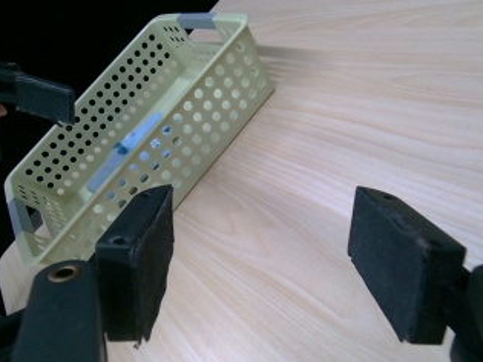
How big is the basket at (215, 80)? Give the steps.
Physical span ≈ 28.2 cm
Edge pixels: (25, 263), (246, 24)
Span in pixels = sqrt((246 - 25)^2 + (263 - 24)^2) = 326 px
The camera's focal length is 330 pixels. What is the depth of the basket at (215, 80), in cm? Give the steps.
Depth = focal length * physical span / span in pixels = 330 * 28.2 / 326 = 28.5 cm
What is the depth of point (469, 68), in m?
0.251
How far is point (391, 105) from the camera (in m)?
0.271
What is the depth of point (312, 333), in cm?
20.9
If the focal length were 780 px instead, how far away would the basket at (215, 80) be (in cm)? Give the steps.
Depth = focal length * physical span / span in pixels = 780 * 28.2 / 326 = 67.5 cm
